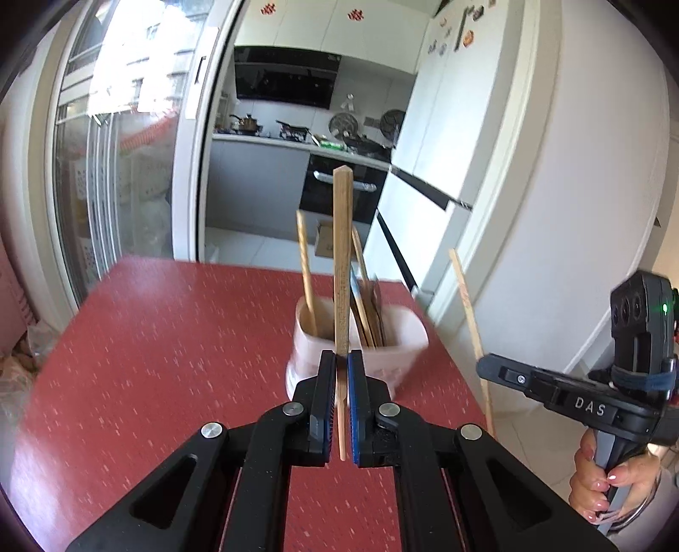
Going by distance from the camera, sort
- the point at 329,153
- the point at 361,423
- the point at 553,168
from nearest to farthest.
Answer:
1. the point at 361,423
2. the point at 553,168
3. the point at 329,153

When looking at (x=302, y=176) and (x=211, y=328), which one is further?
(x=302, y=176)

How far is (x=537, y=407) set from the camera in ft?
3.199

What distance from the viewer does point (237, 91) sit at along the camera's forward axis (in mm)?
1716

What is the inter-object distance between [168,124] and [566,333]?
1.247m

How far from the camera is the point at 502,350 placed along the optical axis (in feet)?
2.224

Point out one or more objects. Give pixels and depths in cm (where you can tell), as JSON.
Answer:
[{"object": "white fridge", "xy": [446, 149], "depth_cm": 67.6}, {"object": "thinner chopstick", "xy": [467, 306]}, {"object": "pale utensil holder", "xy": [399, 353], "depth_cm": 28.5}, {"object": "sliding glass door", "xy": [106, 170]}, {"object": "red table", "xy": [170, 340], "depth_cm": 35.2}, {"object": "wooden chopstick", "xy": [342, 255], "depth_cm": 8.7}]

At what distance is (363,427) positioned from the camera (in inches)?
2.86

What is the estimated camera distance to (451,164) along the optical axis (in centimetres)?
63.9

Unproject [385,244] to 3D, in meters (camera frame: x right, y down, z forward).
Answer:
(0.198, -0.209, 1.178)

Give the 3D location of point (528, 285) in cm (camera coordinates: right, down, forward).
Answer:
(48.4, -1.2, 55.9)

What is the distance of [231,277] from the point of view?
540 mm

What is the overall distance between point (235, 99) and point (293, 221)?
4.454ft

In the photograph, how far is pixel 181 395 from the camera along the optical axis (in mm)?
283

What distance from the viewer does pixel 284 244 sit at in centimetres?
200.2

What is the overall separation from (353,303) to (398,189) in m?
0.988

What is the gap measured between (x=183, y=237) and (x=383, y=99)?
7.220 feet

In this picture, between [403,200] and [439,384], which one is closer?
[439,384]
